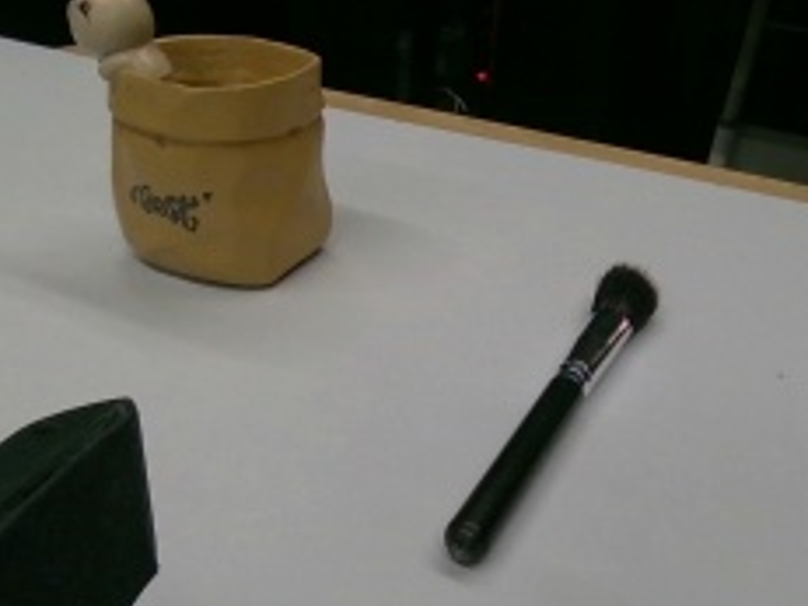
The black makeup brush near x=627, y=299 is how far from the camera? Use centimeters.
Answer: 27.0 centimetres from the camera.
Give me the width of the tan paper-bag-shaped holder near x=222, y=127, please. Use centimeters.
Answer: 7.7 centimetres or so.
